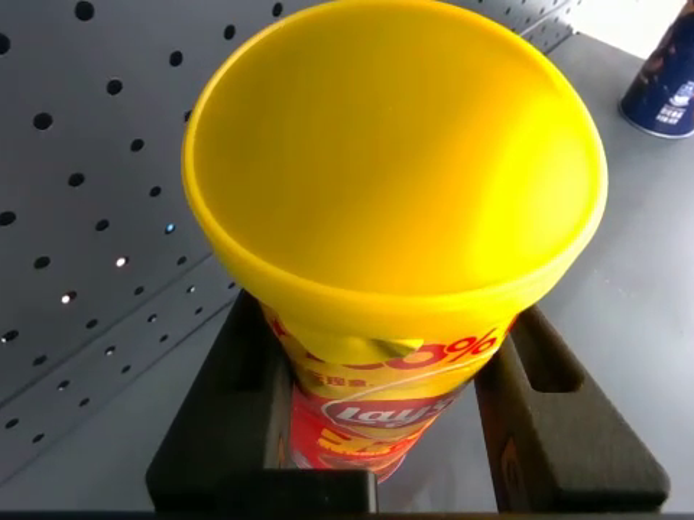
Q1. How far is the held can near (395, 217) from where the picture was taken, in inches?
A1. approximately 2.4 inches

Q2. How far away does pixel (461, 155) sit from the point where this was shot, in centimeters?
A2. approximately 6.6 centimeters

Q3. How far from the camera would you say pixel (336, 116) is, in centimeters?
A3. approximately 6.8 centimeters

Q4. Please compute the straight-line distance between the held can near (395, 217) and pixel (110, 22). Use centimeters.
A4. approximately 15.3 centimeters

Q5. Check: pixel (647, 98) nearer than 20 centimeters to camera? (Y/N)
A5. N

